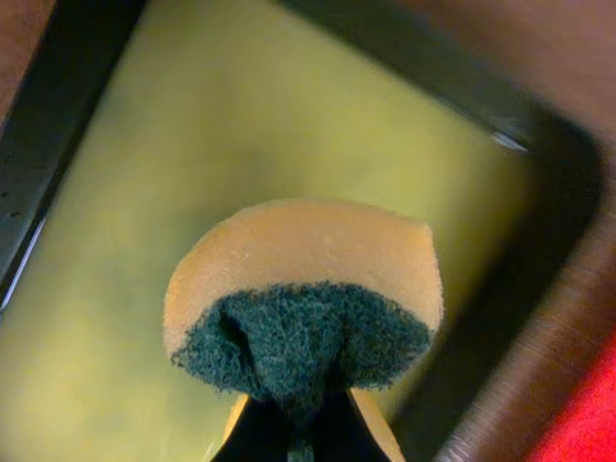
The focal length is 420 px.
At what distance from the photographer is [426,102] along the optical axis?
0.561 feet

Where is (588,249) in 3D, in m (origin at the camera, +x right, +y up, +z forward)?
(0.129, -0.009, 0.191)

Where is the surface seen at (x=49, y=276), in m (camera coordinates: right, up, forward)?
(-0.108, -0.019, 0.172)

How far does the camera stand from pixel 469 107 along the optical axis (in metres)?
0.16

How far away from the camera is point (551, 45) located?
17.5cm

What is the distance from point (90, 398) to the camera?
183mm

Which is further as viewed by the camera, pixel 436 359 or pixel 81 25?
pixel 436 359

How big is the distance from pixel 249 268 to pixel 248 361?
0.69 inches

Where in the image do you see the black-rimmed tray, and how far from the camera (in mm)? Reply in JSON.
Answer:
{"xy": [9, 231], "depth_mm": 151}

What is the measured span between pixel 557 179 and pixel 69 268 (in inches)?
8.29

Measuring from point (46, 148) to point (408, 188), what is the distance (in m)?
0.14

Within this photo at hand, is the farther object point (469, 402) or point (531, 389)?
point (531, 389)

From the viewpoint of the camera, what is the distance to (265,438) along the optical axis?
0.06 meters

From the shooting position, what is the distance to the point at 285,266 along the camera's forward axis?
2.83 inches

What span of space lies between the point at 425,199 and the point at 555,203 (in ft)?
0.19

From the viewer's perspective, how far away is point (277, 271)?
72mm

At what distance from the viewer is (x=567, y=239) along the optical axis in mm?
164

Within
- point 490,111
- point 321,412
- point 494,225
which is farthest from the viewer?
point 494,225
